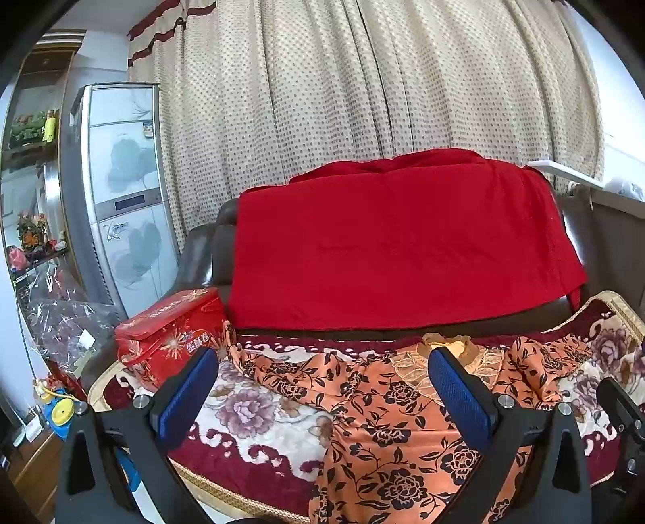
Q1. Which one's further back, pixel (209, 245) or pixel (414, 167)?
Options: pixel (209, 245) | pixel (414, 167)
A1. pixel (209, 245)

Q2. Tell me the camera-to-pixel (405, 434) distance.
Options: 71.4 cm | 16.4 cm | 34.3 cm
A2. 34.3 cm

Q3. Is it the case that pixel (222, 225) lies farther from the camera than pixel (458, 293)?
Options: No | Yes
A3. Yes

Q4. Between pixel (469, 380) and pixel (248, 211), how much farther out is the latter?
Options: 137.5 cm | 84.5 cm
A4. 84.5 cm

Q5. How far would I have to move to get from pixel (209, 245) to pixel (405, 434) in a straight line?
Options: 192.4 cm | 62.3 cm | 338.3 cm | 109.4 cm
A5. 109.4 cm

